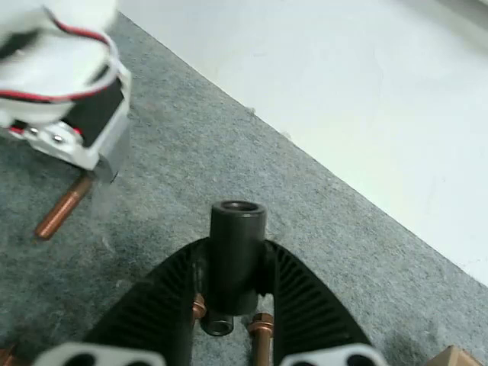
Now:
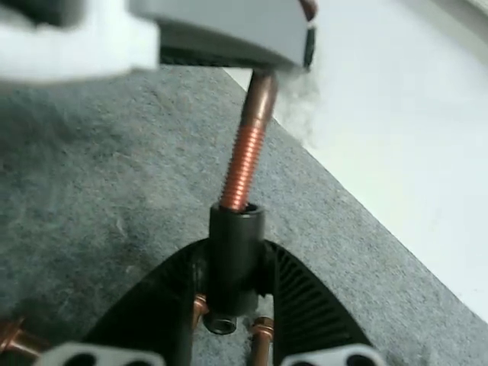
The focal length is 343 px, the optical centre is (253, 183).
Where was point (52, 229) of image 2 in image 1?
[37, 254]
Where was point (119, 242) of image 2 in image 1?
[107, 258]
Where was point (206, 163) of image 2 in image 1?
[190, 169]
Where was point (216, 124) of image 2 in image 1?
[197, 129]
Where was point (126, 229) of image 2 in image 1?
[113, 245]
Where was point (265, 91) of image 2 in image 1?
moved
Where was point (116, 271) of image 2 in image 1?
[106, 287]
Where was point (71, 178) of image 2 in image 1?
[52, 201]
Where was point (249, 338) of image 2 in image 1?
[249, 336]
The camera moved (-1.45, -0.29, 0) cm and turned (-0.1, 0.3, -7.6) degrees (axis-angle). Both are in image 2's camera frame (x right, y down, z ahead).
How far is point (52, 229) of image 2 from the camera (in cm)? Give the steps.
Same point in image 1: (37, 254)
Lens distortion: small
With the camera's turn undone = (37, 254) rotated by (0.1, -0.3, 7.6) degrees = (27, 224)
Disparity in x = 27 - 52 = -25 px
Pixels from centre = 27 - 253 = -226 px
Depth = (focal length × move right - pixels from centre × move ahead) / disparity = (343 × (-1.45) - (-226) × 0) / (-25) = (-497.35 - 0) / (-25) = -497.35 / (-25) = 19.9 cm
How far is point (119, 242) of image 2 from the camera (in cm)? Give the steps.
Same point in image 1: (107, 258)
Lens distortion: small
With the camera's turn undone = (107, 258) rotated by (0.1, -0.3, 7.6) degrees = (96, 237)
Disparity in x = 96 - 119 = -23 px
Pixels from centre = 96 - 253 = -157 px
Depth = (focal length × move right - pixels from centre × move ahead) / disparity = (343 × (-1.45) - (-157) × 0) / (-23) = (-497.35 - 0) / (-23) = -497.35 / (-23) = 21.6 cm
